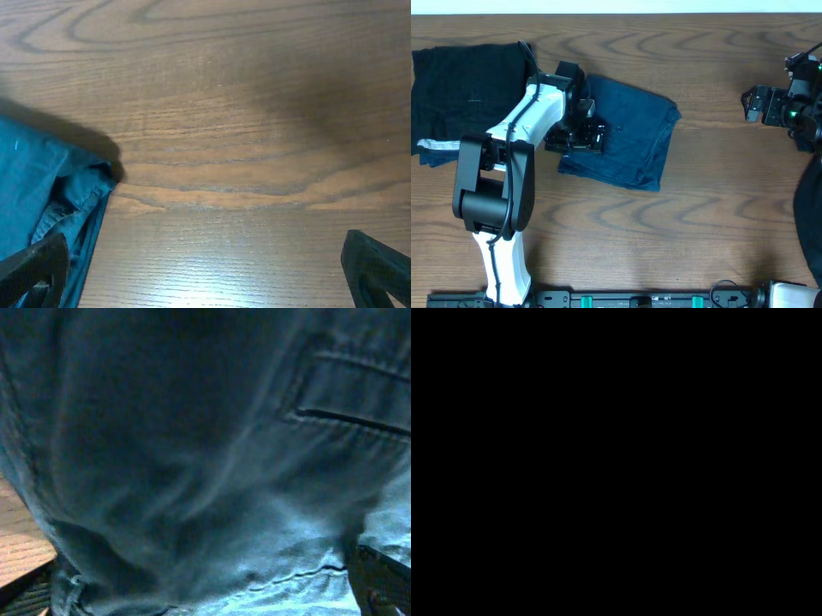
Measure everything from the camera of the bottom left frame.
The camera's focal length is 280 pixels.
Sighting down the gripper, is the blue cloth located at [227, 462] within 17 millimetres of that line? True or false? false
